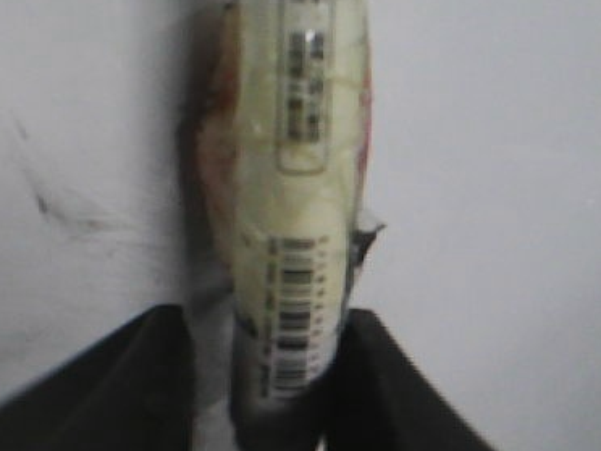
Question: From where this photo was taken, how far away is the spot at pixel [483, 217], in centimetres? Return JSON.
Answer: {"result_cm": 14.2}

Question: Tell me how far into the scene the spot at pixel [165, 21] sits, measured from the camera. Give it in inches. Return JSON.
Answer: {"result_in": 3.7}

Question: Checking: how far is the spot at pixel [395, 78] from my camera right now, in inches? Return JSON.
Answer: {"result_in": 4.6}

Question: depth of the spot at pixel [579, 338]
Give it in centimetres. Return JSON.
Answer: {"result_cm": 17.6}

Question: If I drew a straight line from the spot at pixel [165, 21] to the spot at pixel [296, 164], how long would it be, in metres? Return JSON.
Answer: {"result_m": 0.025}

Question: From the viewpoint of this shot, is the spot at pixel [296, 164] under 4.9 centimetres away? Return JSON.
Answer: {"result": false}

